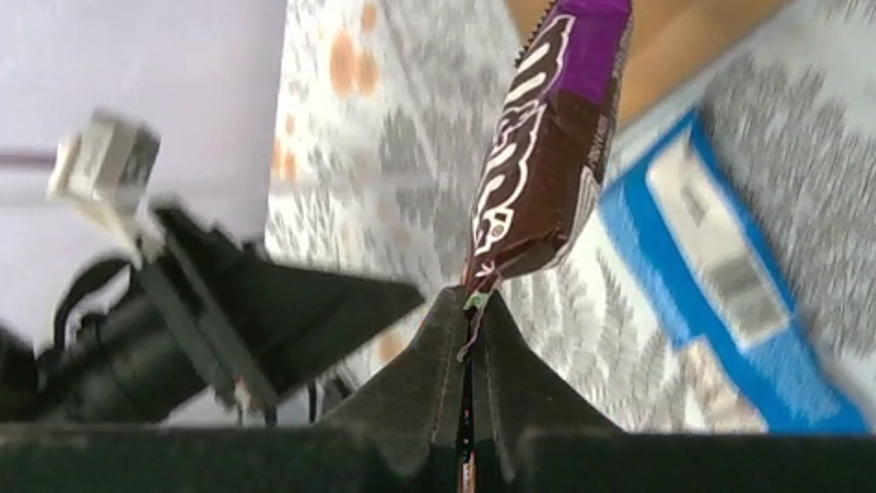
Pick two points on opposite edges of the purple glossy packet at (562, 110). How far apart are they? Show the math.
Actual size ≈ 2.1 cm
Edges: (509, 96), (616, 125)
Size in the image = √((616 − 509)² + (125 − 96)²) = 111 px
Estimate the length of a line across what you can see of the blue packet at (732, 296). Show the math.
Actual size ≈ 4.9 cm
Edges: (667, 333), (779, 271)
Size in the image = √((779 − 667)² + (333 − 271)²) = 128 px
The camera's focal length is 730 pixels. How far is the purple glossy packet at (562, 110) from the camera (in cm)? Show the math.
Depth = focal length × actual size / size in the image = 730 × 2.1 / 111 = 13.8 cm
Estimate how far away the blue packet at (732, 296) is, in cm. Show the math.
Depth = focal length × actual size / size in the image = 730 × 4.9 / 128 = 27.9 cm
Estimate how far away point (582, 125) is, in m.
0.134
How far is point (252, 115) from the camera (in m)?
0.685
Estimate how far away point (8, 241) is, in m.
0.618
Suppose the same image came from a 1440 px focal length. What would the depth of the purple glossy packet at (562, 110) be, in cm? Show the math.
Depth = focal length × actual size / size in the image = 1440 × 2.1 / 111 = 27.2 cm
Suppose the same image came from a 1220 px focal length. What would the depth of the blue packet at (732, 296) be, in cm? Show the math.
Depth = focal length × actual size / size in the image = 1220 × 4.9 / 128 = 46.7 cm
